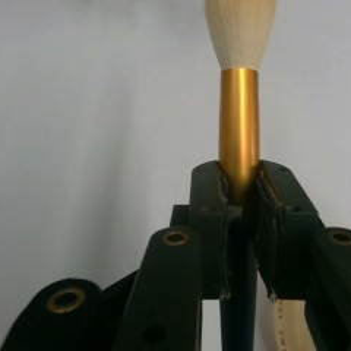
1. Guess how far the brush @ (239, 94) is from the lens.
9.4 cm
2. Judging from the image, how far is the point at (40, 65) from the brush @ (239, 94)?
22.2 cm
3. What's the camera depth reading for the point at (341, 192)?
26.4 cm
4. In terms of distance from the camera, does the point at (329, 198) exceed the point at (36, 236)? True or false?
true
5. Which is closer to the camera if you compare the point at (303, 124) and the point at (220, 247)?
the point at (220, 247)
